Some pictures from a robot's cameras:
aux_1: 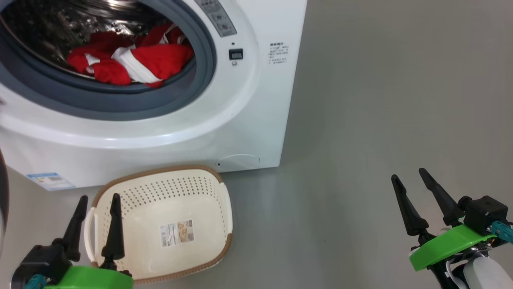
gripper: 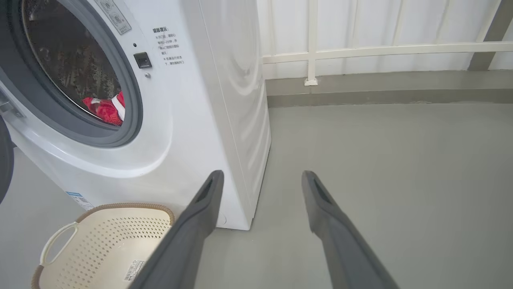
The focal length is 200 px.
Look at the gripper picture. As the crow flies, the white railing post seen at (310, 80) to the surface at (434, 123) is 574 mm.
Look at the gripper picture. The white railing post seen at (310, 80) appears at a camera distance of 1059 mm.
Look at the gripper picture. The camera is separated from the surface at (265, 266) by 457 mm.
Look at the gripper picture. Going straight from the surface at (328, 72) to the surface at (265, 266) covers 1057 mm.
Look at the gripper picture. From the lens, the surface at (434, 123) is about 771 mm away.
